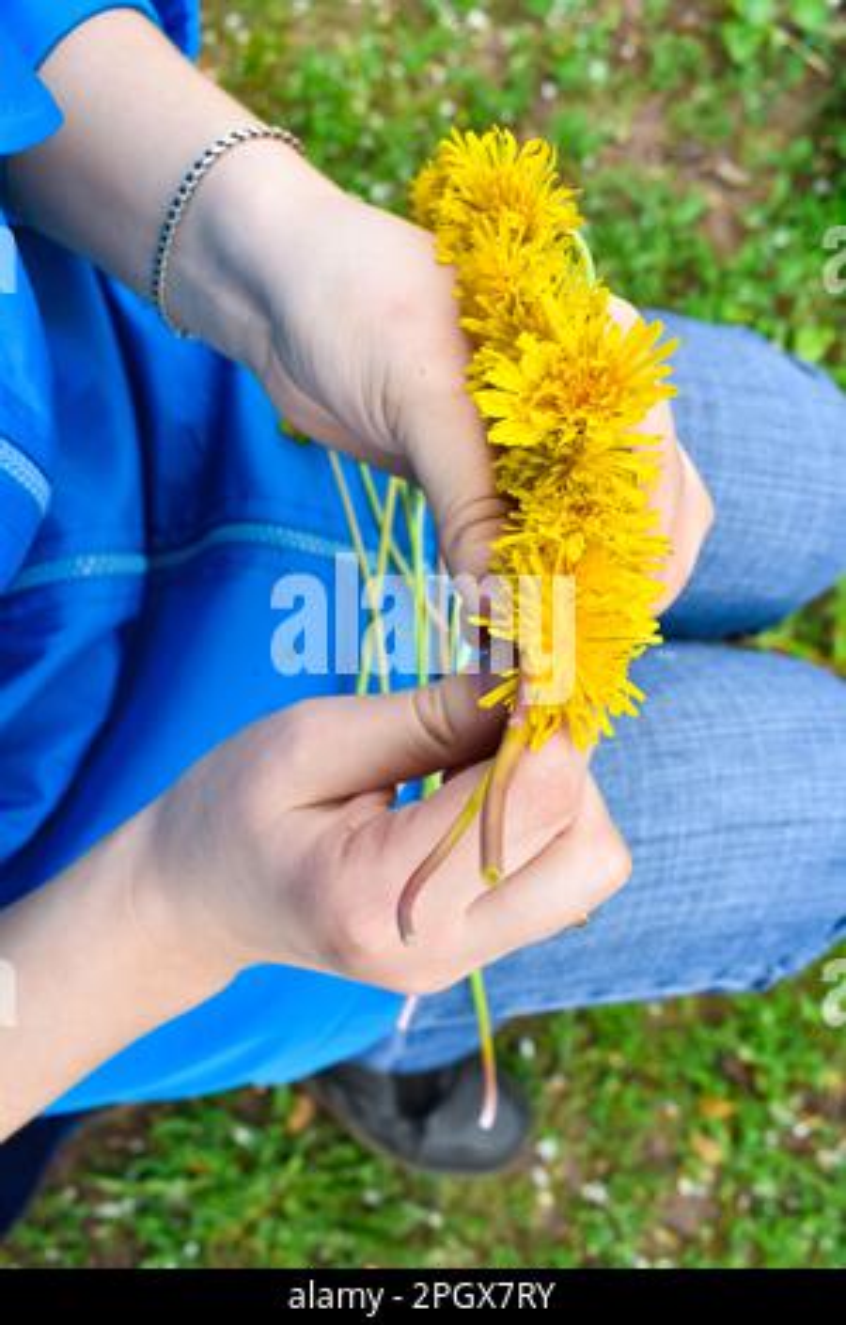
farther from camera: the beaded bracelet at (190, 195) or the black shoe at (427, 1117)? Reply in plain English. It's the black shoe.
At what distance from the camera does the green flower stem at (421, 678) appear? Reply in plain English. I'd estimate 62.3 cm.
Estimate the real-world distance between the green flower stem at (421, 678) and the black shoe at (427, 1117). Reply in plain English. The distance is about 32.5 cm.
